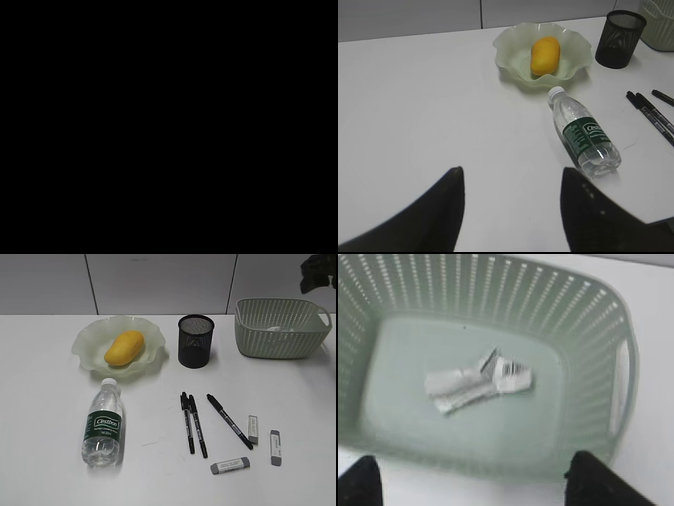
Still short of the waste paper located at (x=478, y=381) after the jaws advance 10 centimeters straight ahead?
Yes

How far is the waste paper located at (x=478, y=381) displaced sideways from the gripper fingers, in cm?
Right: 0.6 centimeters

